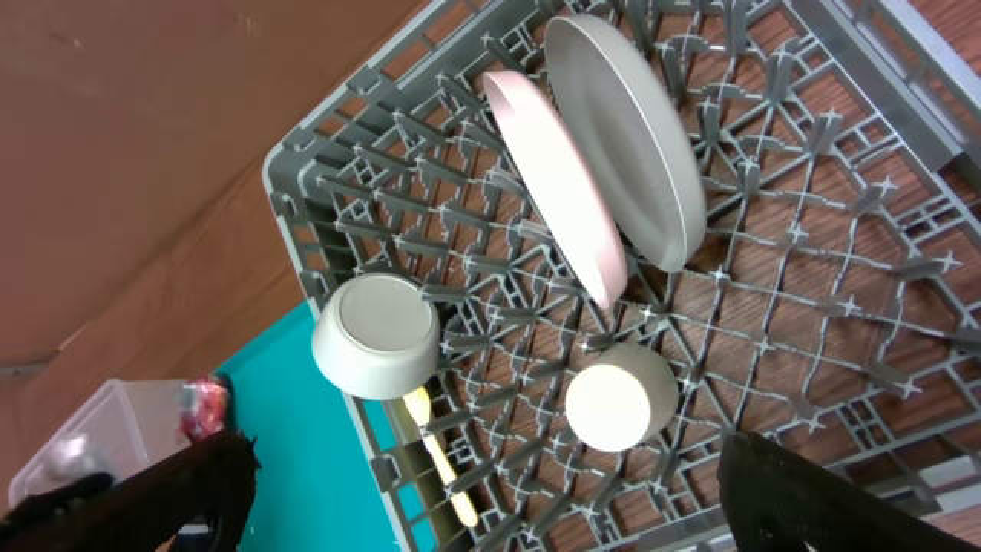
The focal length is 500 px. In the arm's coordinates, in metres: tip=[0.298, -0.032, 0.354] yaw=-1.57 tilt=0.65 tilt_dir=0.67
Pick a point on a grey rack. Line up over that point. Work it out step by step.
Grey rack: at (808, 324)
Where the gripper would land: (668, 343)
Offset right in the picture ≈ 0.100 m
Offset up in the picture ≈ 0.018 m
Picture right, in the arm's axes = (cos(yaw), sin(yaw)) = (cos(-1.57), sin(-1.57)) = (0.001, -1.000)
Picture up, in the arm's axes = (-sin(yaw), cos(yaw)) = (1.000, 0.001)
Move = offset right · picture right + offset up · picture up = 0.100 · (0.001, -1.000) + 0.018 · (1.000, 0.001) = (0.018, -0.100) m
Target = tip + move = (0.298, -0.032) + (0.018, -0.100) = (0.316, -0.132) m
Length of the move = √(0.018² + (-0.100)²) = 0.102 m
Lined up before the move (within 0.02 m)? 0.102 ≥ 0.02, so no
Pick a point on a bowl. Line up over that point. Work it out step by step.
Bowl: at (376, 331)
Where the gripper would land: (668, 343)
Offset right in the picture ≈ -0.223 m
Offset up in the picture ≈ 0.007 m
Picture right, in the arm's axes = (cos(yaw), sin(yaw)) = (cos(-1.57), sin(-1.57)) = (0.001, -1.000)
Picture up, in the arm's axes = (-sin(yaw), cos(yaw)) = (1.000, 0.001)
Move = offset right · picture right + offset up · picture up = -0.223 · (0.001, -1.000) + 0.007 · (1.000, 0.001) = (0.007, 0.223) m
Target = tip + move = (0.298, -0.032) + (0.007, 0.223) = (0.305, 0.191) m
Length of the move = √(0.007² + 0.223²) = 0.223 m
Lined up before the move (within 0.02 m)? 0.223 ≥ 0.02, so no
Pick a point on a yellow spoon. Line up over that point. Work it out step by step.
Yellow spoon: at (417, 399)
Where the gripper would land: (668, 343)
Offset right in the picture ≈ -0.222 m
Offset up in the picture ≈ -0.059 m
Picture right, in the arm's axes = (cos(yaw), sin(yaw)) = (cos(-1.57), sin(-1.57)) = (0.001, -1.000)
Picture up, in the arm's axes = (-sin(yaw), cos(yaw)) = (1.000, 0.001)
Move = offset right · picture right + offset up · picture up = -0.222 · (0.001, -1.000) + (-0.059) · (1.000, 0.001) = (-0.059, 0.222) m
Target = tip + move = (0.298, -0.032) + (-0.059, 0.222) = (0.239, 0.190) m
Length of the move = √((-0.059)² + 0.222²) = 0.230 m
Lined up before the move (within 0.02 m)? 0.230 ≥ 0.02, so no
